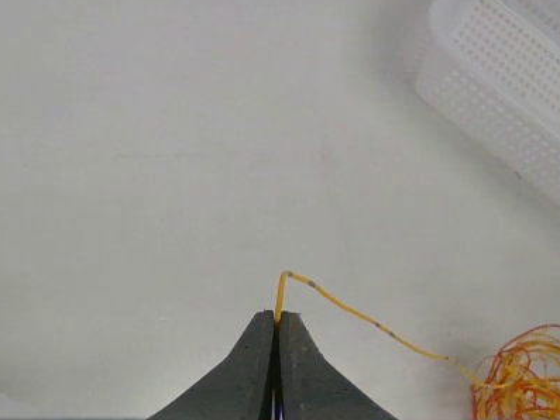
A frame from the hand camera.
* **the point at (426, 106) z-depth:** 592 millimeters.
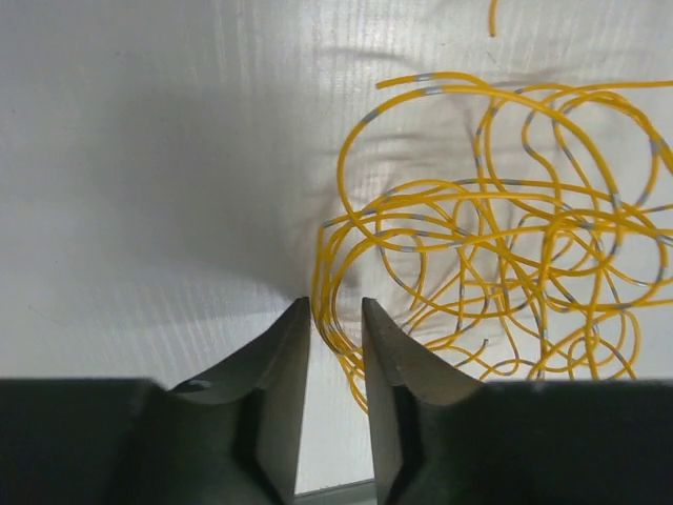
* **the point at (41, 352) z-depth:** 142 millimeters.
